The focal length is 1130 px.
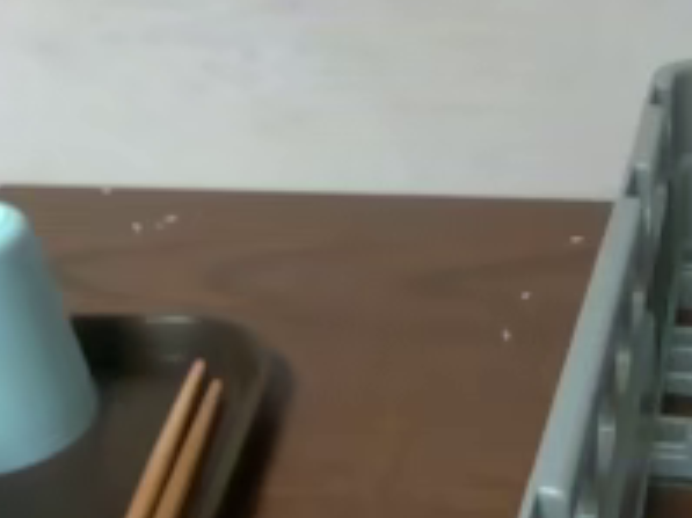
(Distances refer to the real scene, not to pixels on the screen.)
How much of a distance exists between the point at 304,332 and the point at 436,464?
0.121 meters

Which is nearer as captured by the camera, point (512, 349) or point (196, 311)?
point (512, 349)

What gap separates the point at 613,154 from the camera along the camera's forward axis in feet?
1.963

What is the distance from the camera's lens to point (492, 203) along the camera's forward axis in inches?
24.31

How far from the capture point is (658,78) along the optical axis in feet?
1.491

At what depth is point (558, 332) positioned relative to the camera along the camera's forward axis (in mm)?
487

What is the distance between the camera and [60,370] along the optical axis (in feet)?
1.442

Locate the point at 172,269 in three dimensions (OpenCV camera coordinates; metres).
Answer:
(-0.083, 0.006, 0.583)

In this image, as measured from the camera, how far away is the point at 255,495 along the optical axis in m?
0.407

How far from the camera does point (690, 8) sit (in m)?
0.554

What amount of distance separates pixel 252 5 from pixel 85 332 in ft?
0.699

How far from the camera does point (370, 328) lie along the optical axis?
50.6cm

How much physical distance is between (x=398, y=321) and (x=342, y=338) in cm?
2.7

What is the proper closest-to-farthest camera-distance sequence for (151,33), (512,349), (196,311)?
(512,349), (196,311), (151,33)

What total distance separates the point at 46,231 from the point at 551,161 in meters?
0.274

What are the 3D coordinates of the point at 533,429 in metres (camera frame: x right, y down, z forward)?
(0.073, 0.065, 0.424)

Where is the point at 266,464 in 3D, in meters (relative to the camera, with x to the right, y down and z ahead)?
(-0.028, 0.076, 0.424)

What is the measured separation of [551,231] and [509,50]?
96mm

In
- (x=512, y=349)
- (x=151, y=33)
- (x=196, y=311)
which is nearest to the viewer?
(x=512, y=349)

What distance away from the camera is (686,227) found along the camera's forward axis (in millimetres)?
485

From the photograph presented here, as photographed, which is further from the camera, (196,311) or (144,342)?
(196,311)

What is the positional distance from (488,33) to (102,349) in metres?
0.253
